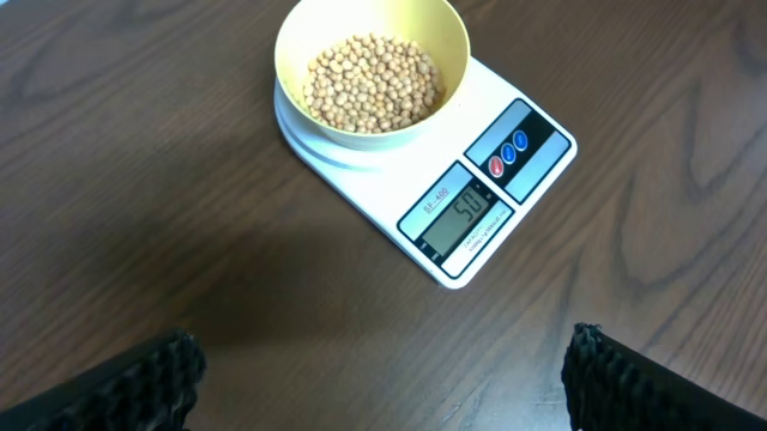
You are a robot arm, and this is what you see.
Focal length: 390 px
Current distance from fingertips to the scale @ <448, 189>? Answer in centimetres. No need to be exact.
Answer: Approximately 19 cm
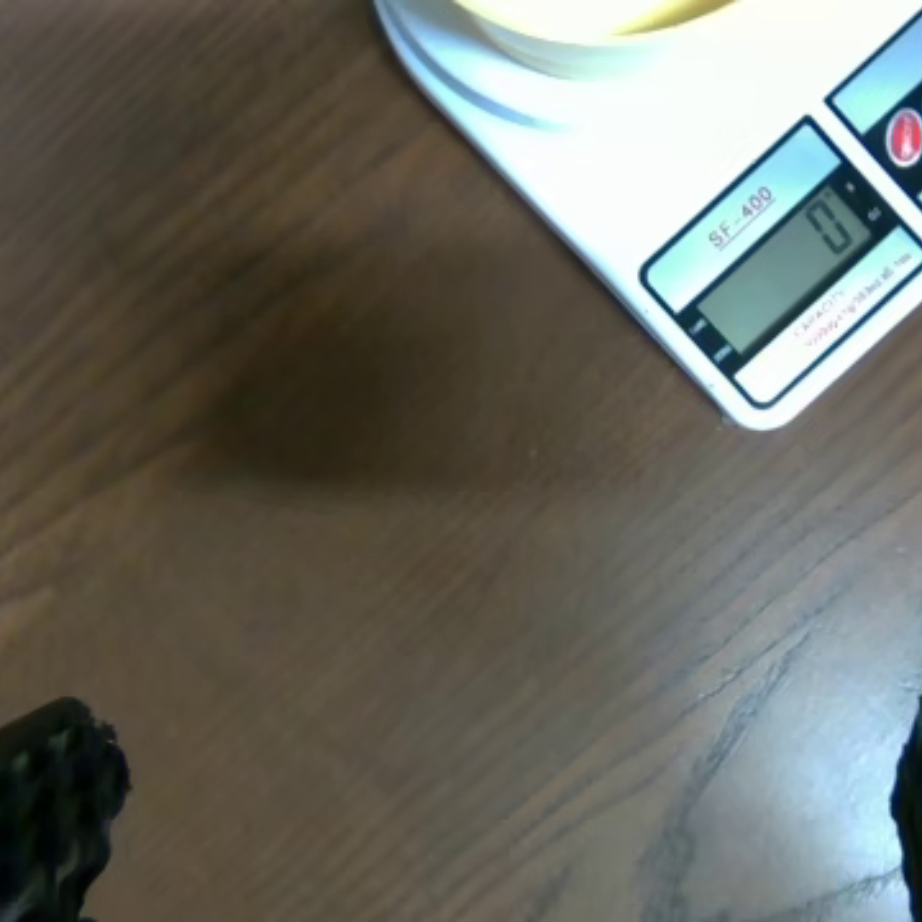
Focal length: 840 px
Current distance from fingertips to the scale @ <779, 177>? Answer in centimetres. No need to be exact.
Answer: Approximately 20 cm
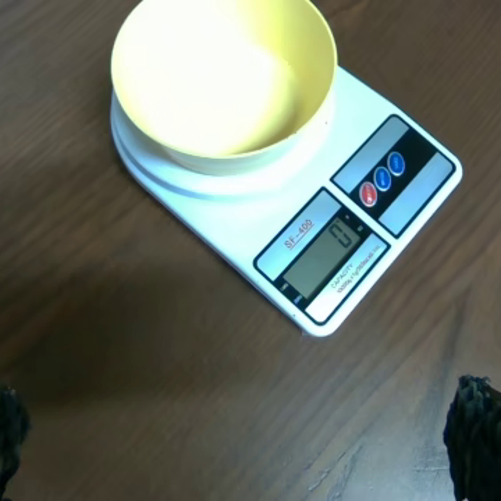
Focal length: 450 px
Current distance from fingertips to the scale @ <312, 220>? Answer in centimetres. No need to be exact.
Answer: Approximately 19 cm
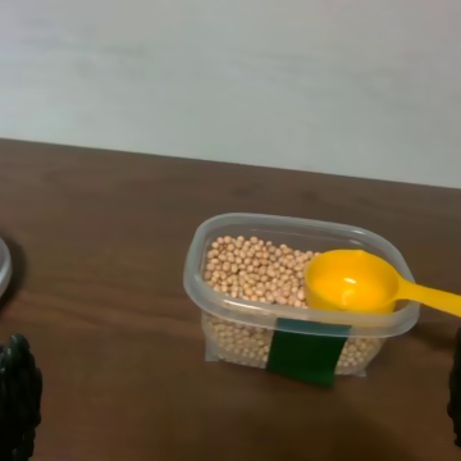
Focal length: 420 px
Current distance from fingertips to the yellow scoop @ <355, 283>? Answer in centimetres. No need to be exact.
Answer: Approximately 23 cm
